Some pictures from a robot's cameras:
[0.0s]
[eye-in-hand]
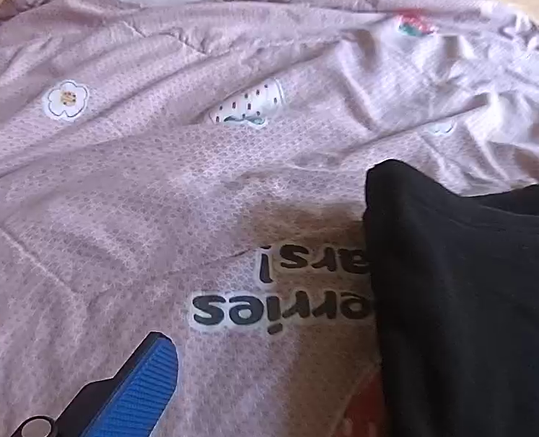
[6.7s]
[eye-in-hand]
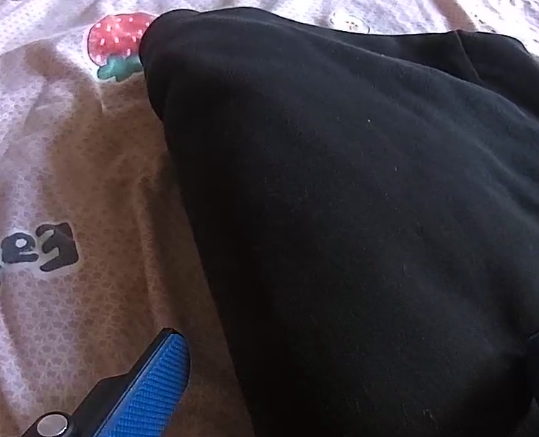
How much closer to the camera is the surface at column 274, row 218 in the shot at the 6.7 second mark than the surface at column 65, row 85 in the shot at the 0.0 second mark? 19.2 cm
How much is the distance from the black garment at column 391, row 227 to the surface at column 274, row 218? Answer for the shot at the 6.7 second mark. roughly 3.2 cm
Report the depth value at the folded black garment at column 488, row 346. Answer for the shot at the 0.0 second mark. roughly 18.4 cm
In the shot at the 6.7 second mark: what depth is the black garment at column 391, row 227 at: roughly 11.7 cm
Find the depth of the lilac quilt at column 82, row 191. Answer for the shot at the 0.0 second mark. roughly 25.3 cm
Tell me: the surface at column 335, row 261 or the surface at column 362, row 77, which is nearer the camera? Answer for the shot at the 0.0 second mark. the surface at column 335, row 261
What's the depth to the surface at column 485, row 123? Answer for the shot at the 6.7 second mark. roughly 15.7 cm
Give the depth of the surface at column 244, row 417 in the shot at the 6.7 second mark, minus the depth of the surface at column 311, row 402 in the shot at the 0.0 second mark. -6.0 cm
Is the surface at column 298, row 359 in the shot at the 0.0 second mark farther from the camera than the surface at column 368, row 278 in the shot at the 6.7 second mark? yes
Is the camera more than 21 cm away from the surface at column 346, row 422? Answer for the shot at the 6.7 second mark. no
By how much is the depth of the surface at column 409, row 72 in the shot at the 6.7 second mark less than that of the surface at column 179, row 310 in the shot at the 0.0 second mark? 4.9 cm
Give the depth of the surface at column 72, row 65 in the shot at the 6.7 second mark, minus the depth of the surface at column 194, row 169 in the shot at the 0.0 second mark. -4.9 cm
